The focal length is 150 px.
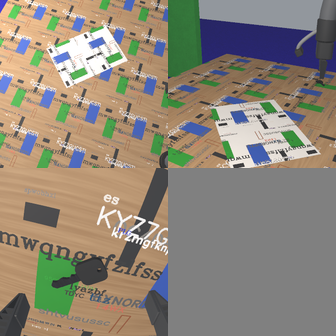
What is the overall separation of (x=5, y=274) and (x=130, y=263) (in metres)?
0.117

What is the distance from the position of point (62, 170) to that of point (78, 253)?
6.4 centimetres

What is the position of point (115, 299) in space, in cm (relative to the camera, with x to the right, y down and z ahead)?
(3.1, 4.7, 14.7)

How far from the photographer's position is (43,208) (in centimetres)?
10.4

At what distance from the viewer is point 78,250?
12.0cm

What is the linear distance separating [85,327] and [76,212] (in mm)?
140

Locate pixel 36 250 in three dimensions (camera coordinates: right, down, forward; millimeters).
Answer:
(-39, -2, 122)

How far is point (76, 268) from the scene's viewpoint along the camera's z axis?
12.5 cm

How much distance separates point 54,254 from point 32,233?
2.5 centimetres

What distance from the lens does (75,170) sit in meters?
0.090

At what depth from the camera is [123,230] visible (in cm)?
11.0

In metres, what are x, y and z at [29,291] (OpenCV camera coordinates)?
(-0.055, 0.040, 0.147)

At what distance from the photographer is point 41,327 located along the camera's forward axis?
0.182 meters

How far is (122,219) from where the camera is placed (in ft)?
0.348

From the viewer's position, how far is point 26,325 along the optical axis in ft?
0.601

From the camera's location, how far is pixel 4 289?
5.83 inches
